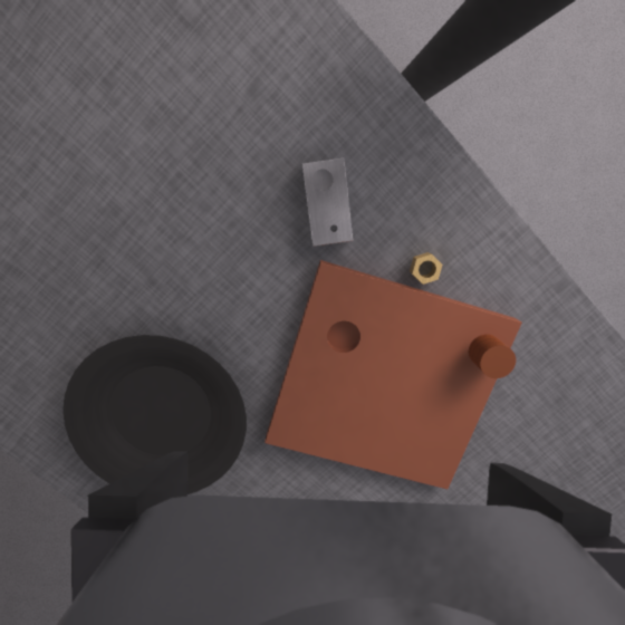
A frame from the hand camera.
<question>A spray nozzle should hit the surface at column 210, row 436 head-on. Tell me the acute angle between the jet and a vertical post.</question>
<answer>22°</answer>
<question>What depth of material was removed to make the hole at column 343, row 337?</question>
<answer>12 mm</answer>
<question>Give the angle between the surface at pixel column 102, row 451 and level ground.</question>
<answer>27°</answer>
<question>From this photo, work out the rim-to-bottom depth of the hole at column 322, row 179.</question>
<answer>3 mm</answer>
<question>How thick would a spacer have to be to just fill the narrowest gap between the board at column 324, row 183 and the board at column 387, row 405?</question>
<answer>16 mm</answer>
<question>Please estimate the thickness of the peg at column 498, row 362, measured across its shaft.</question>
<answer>33 mm</answer>
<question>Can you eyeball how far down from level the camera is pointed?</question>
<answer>74°</answer>
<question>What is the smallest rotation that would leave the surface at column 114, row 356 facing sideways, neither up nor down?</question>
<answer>63°</answer>
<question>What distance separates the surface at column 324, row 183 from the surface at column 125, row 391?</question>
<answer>291 mm</answer>
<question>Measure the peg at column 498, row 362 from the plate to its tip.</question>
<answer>32 mm</answer>
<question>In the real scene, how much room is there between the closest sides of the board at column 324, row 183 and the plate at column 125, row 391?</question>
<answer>146 mm</answer>
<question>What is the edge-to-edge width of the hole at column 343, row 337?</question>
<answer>33 mm</answer>
